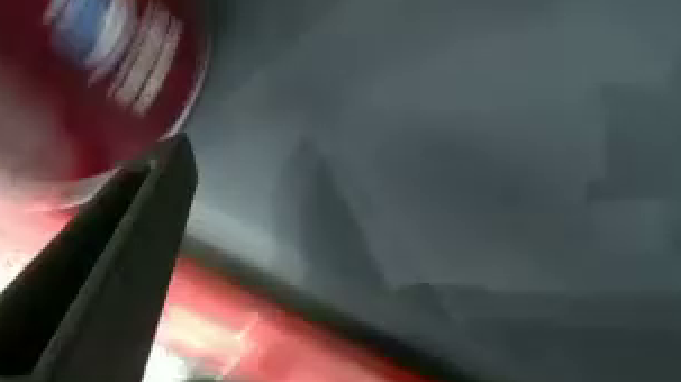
Q: Please verify whether the lens is less than 20 cm from the spot at pixel column 412, row 264. Reply YES or NO.
A: YES
Q: Please tell me the depth of the spot at pixel column 455, row 126 as seen from the camera. Use a full sentence.
A: The range from the camera to the spot at pixel column 455, row 126 is 15.9 cm.
Q: Are the camera and the spot at pixel column 540, row 335 less than 5.8 cm apart? Reply YES or NO.
A: NO
Q: How far is it from the spot at pixel column 10, row 133 over to the spot at pixel column 455, row 126? Use a full sentence.
A: Taking depth into account, the spot at pixel column 10, row 133 and the spot at pixel column 455, row 126 are 8.6 cm apart.
Q: What's the z-distance of the spot at pixel column 10, row 133 from the camera? Use a full sentence.
A: The depth of the spot at pixel column 10, row 133 is 13.7 cm.
Q: Estimate the camera's range to the spot at pixel column 432, row 237. Use a full sentence.
A: The spot at pixel column 432, row 237 lies at roughly 15.4 cm from the camera.
Q: Camera-to-spot at pixel column 466, row 122 range? Use a full sentence.
A: The image puts the spot at pixel column 466, row 122 at a depth of 15.9 cm.
